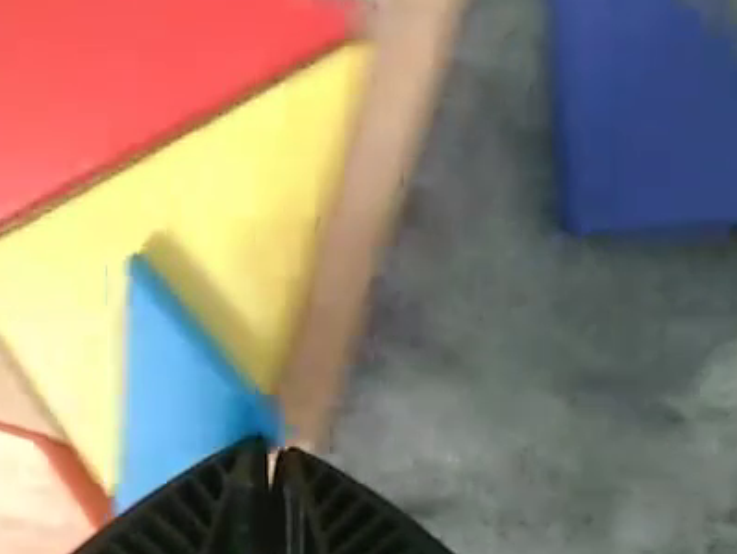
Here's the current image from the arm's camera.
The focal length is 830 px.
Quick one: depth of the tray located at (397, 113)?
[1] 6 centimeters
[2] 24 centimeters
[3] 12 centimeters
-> 3
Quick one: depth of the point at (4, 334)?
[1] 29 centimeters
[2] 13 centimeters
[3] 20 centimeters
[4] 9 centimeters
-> 2
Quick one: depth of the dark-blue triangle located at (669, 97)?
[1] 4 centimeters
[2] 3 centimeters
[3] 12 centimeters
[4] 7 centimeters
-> 3
